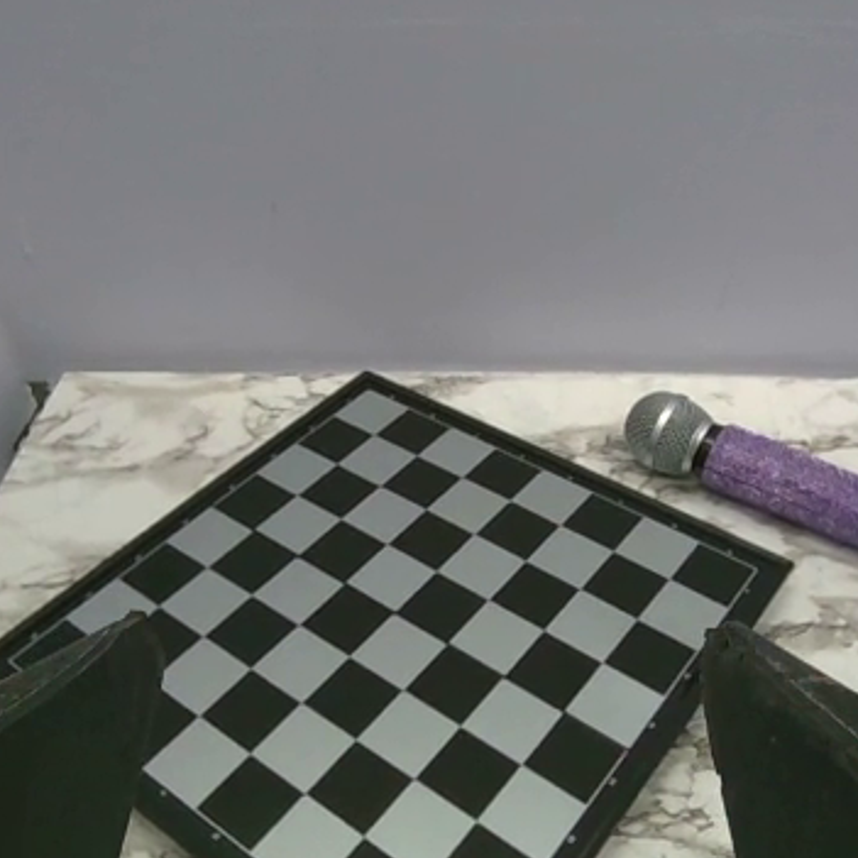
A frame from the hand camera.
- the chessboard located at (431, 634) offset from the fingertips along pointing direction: 197 mm
